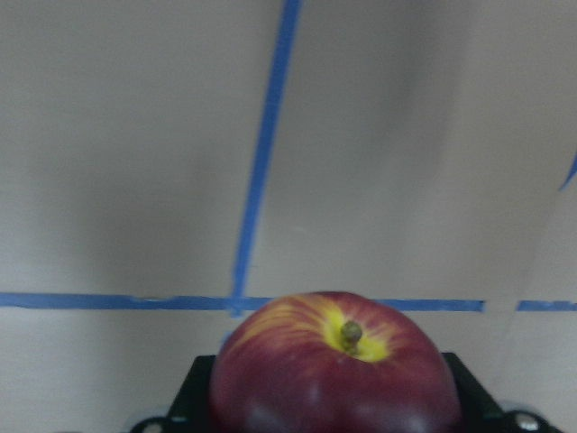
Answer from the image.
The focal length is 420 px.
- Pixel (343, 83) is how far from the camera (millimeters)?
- The camera is 252mm from pixel (343, 83).
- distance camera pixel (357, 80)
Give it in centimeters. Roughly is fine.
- It's 25cm away.
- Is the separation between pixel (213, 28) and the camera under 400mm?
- Yes
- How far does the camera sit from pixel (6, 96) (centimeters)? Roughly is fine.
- That's 21cm.
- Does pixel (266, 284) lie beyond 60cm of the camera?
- No
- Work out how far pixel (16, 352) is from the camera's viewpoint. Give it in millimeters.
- About 248mm.
